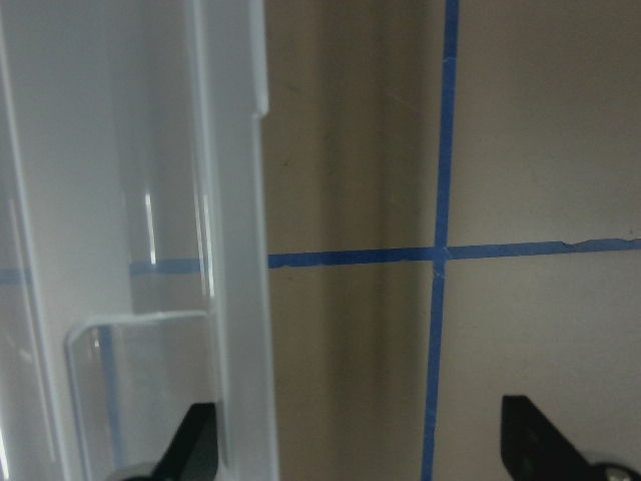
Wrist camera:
Of the surface at 324,419 and the surface at 524,424, nearest the camera position is the surface at 524,424.
Looking through the camera, the surface at 14,181 is about 27.8 centimeters away.
The camera sees the surface at 356,422 at a depth of 35.7 centimeters.
Of the surface at 547,387 and the surface at 184,374, the one nearer the lens is the surface at 184,374.
The estimated depth of the surface at 533,108 from the camera is 33.3 centimeters.
